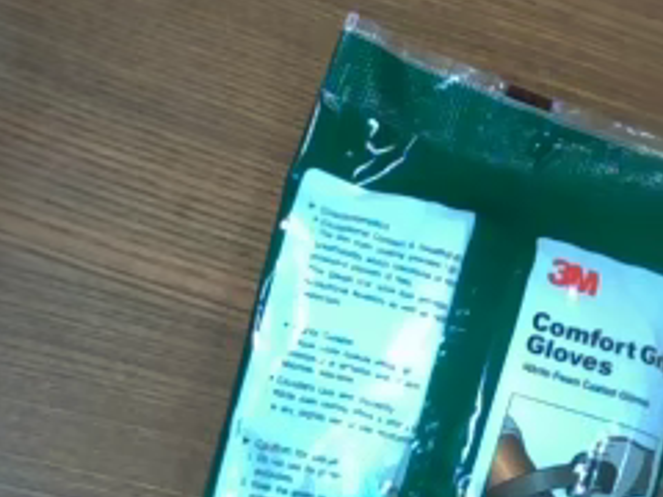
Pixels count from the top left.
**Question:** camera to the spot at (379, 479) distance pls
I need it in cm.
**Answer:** ~24.7 cm

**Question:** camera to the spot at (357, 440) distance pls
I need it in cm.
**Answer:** ~24.7 cm

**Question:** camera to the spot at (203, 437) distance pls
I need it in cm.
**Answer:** ~25.7 cm

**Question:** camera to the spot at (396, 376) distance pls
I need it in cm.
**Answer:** ~25.0 cm

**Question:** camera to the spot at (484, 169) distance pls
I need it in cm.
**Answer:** ~26.4 cm

